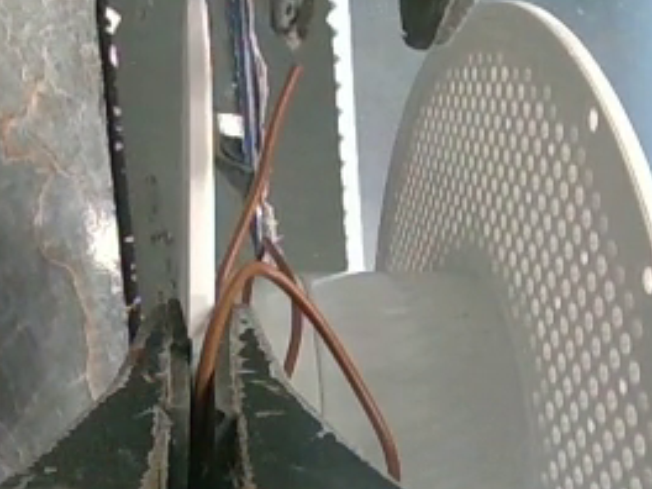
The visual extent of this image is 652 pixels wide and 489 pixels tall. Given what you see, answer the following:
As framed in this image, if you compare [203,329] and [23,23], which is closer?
[203,329]

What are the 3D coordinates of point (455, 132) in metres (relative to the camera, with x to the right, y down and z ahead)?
(0.028, -0.025, 0.216)

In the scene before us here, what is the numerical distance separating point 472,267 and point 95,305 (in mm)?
158

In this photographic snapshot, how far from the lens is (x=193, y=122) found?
0.478 ft

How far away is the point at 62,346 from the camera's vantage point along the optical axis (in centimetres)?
31.2

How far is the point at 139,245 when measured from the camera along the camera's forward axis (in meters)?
0.333

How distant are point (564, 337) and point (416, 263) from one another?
78mm

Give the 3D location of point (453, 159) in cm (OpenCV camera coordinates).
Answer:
(2.7, -1.9, 21.5)

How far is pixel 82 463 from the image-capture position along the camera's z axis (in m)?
0.087

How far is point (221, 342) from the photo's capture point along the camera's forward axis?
0.128m

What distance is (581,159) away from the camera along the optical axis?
15.8cm

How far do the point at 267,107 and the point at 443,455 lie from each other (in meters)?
0.216

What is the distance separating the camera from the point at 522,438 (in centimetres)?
17.9

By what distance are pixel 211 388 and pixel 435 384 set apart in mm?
83

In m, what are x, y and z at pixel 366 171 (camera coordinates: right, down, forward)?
(0.017, -0.032, 0.427)

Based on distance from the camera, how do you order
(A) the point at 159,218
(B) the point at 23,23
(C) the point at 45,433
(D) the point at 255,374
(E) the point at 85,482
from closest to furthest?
(E) the point at 85,482 → (D) the point at 255,374 → (B) the point at 23,23 → (C) the point at 45,433 → (A) the point at 159,218

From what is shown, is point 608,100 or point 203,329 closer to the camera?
point 203,329

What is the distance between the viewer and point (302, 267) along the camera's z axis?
399 mm

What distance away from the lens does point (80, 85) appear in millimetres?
307

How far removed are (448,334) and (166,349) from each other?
82 mm

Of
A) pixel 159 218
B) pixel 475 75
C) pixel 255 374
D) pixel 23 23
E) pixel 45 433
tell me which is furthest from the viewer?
pixel 159 218

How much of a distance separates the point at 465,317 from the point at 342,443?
103 mm
